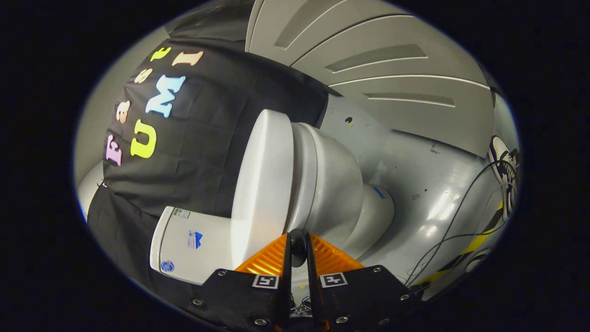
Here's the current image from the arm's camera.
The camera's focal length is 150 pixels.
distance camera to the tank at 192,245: 32.0 cm
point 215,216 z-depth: 48.6 cm
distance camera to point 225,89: 79.1 cm
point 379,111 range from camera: 33.2 cm
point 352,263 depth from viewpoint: 7.9 cm
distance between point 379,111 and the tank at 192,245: 71.6 cm
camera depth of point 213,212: 108.3 cm
